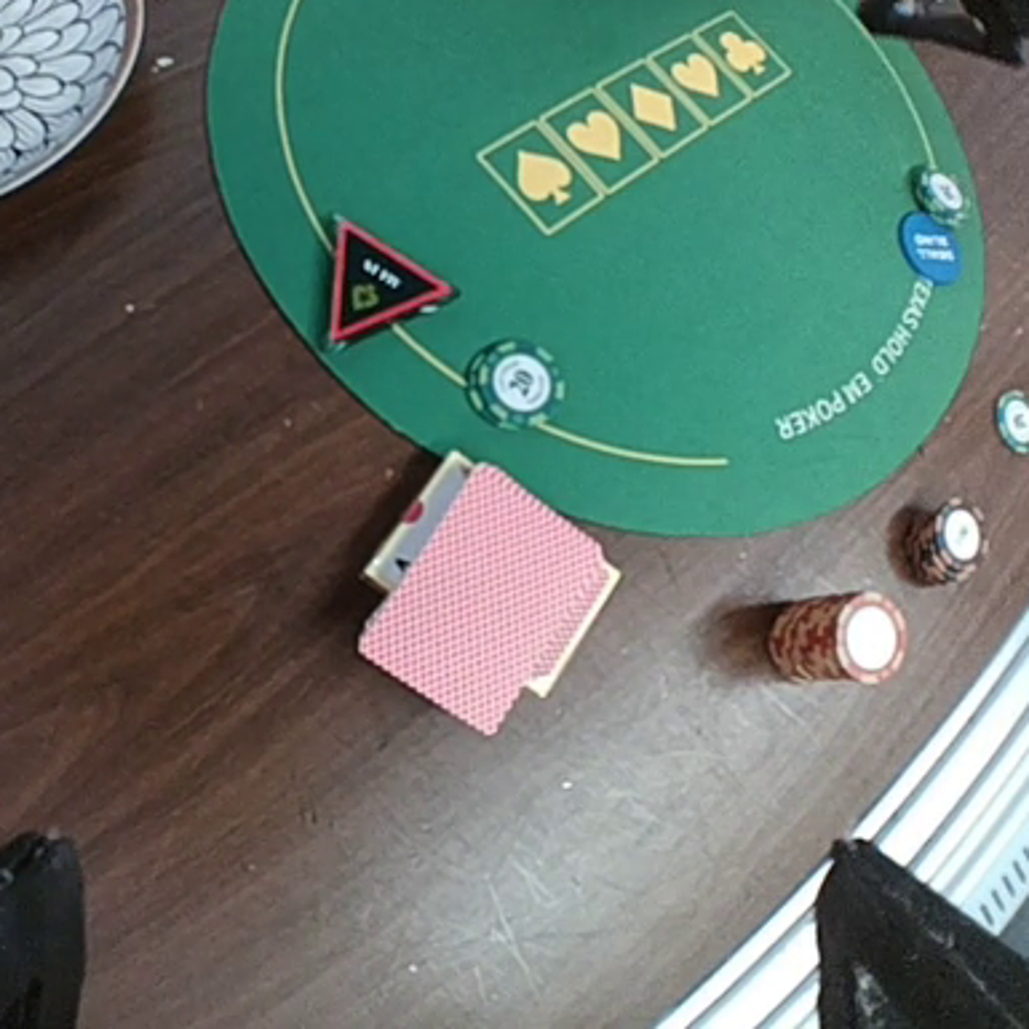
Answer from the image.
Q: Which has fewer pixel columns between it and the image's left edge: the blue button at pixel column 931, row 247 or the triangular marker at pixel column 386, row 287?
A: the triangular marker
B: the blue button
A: A
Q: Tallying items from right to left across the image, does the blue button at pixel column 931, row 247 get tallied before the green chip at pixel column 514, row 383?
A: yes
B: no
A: A
